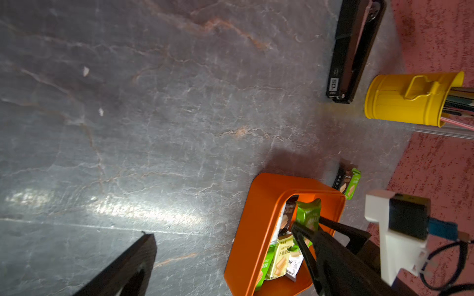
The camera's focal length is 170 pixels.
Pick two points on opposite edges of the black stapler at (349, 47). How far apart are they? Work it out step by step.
Physical span: about 5.4 cm
Endpoints: (335, 44), (368, 53)
Span in pixels = sqrt((368 - 335)^2 + (53 - 44)^2) = 34 px
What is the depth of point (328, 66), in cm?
27.4
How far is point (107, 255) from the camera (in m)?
0.17
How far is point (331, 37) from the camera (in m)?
0.26
